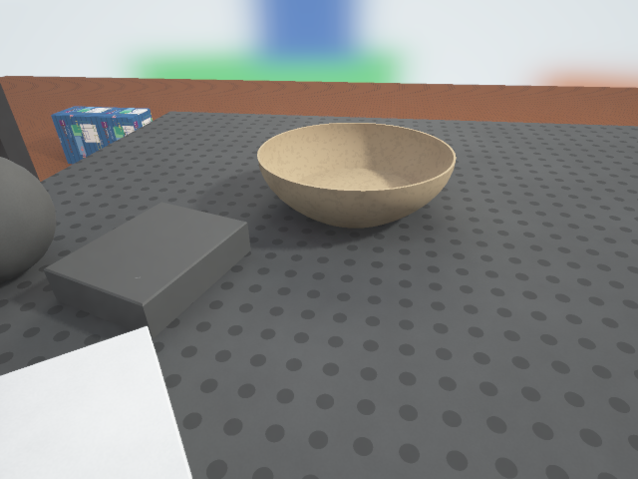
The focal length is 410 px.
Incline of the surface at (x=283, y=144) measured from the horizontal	76 deg
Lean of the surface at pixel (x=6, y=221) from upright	13 deg
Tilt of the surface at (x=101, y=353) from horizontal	0 deg
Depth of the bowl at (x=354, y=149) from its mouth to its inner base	1.2 inches
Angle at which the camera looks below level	32 deg
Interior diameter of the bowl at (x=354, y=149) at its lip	4.9 inches
